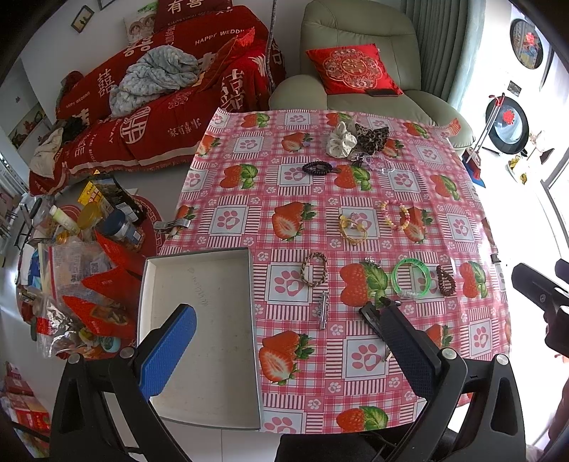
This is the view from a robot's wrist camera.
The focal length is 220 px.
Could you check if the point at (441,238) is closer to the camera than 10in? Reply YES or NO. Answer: NO
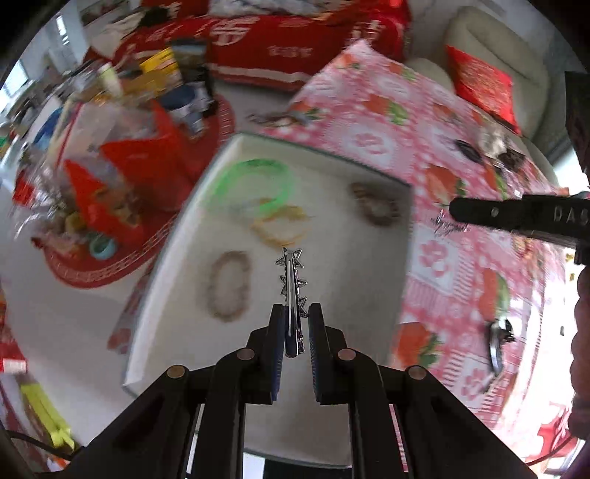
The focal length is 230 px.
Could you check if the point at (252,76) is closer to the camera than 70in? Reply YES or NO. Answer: YES
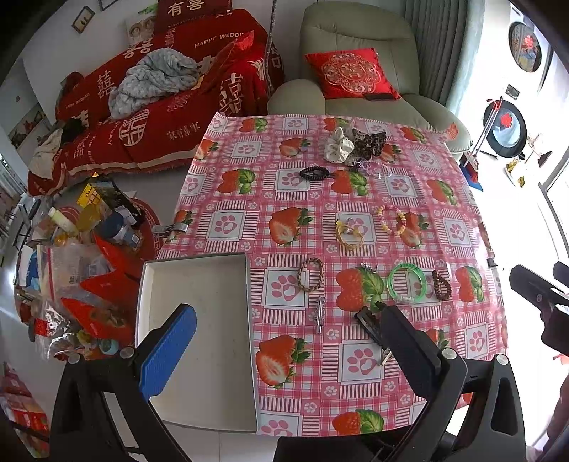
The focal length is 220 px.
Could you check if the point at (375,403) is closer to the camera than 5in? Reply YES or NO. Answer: NO
